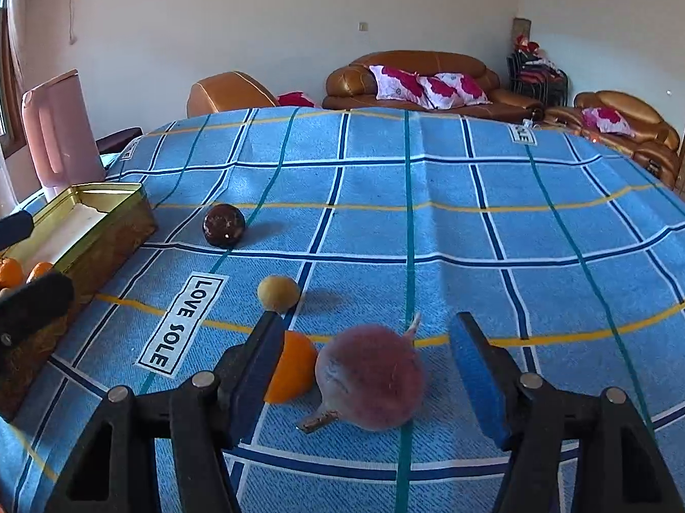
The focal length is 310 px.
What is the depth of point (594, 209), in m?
0.265
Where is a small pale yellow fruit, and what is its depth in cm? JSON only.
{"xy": [278, 293], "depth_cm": 19.0}
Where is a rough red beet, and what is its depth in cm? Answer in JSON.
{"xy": [371, 380], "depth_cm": 11.5}
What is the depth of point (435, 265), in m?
0.229
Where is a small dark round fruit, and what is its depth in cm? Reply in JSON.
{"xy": [224, 224], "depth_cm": 25.6}
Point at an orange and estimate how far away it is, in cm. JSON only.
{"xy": [294, 375], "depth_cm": 13.9}
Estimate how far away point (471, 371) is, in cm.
8.7
